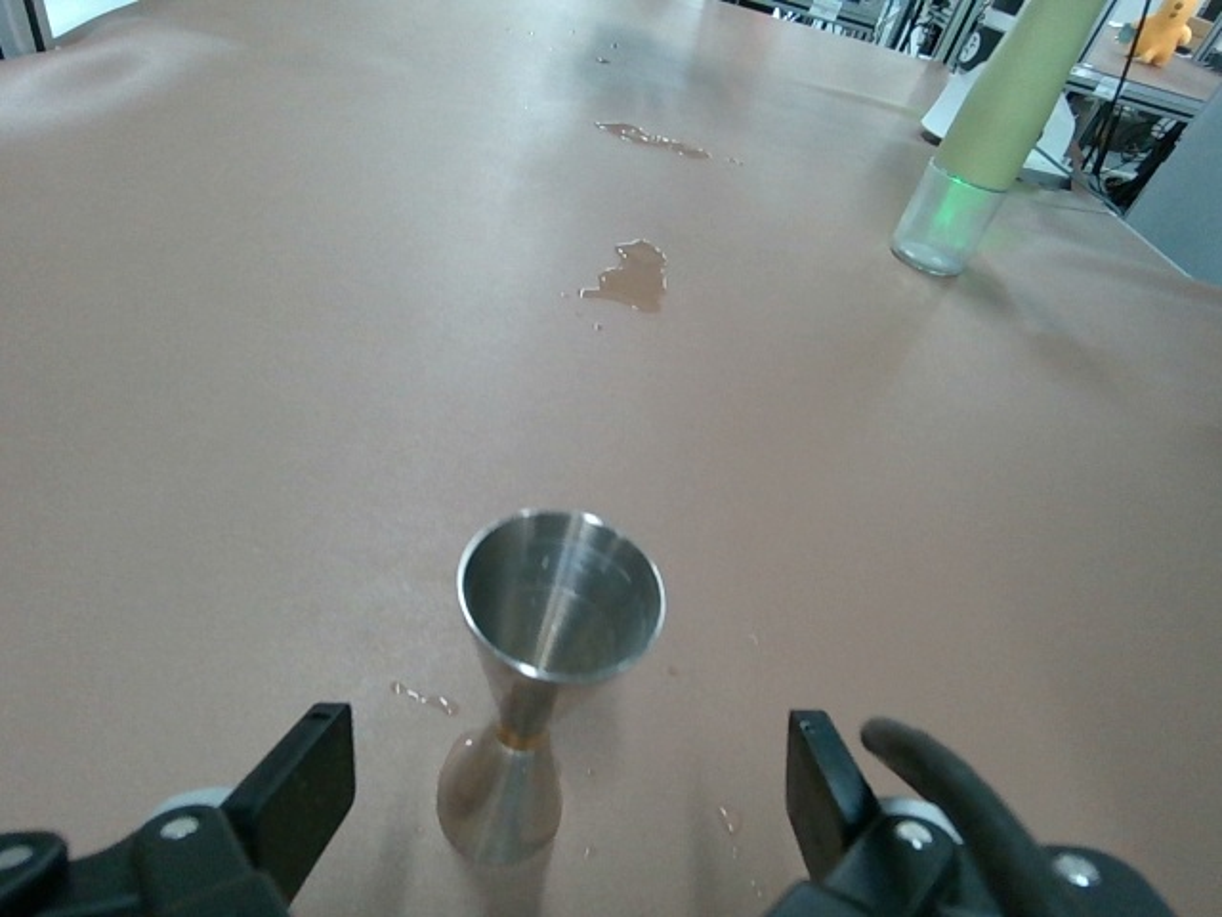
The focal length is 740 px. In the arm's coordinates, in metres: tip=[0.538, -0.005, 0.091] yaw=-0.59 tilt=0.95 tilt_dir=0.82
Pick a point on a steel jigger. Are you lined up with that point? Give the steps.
Steel jigger: pixel (547, 679)
Spot straight below the gripper: (520, 899)
Offset right in the picture ≈ -0.008 m, after correcting for the viewing angle (in raw pixels, the point is right of the landing spot)
Offset up in the picture ≈ 0.006 m
Picture right, in the arm's axes = (cos(yaw), sin(yaw)) = (cos(-0.59), sin(-0.59)) = (0.831, -0.556)
Picture up, in the arm's axes = (-sin(yaw), cos(yaw)) = (0.556, 0.831)
Move = offset right × picture right + offset up × picture up = -0.008 × (0.831, -0.556) + 0.006 × (0.556, 0.831) = (-0.003, 0.009) m
Goal = tip + move = (0.538, -0.005) + (-0.003, 0.009) = (0.535, 0.004) m
Length of the move = √((-0.003)² + 0.009²) = 0.009 m
Lined up (within 0.02 m)? 0.009 < 0.02, so yes
